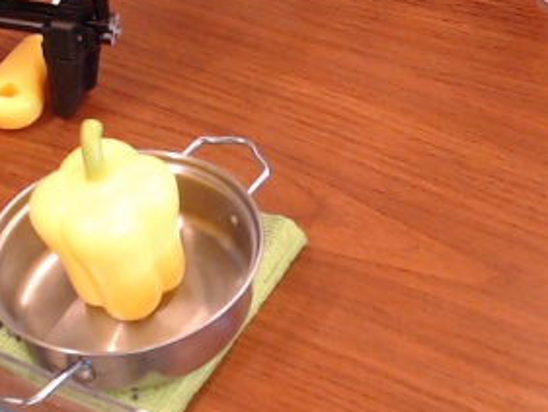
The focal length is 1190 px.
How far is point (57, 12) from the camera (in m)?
0.491
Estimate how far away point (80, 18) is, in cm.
49.2
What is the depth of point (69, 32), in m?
0.487
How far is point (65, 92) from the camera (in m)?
0.509
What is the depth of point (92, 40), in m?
0.498
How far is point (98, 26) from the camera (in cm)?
49.2
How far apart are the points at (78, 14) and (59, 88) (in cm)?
3.7
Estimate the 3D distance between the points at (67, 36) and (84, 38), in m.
0.012
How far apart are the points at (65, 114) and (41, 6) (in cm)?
4.8
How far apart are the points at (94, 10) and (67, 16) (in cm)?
1.1
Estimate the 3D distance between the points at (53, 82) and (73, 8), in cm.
3.6
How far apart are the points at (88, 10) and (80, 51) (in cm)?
1.8
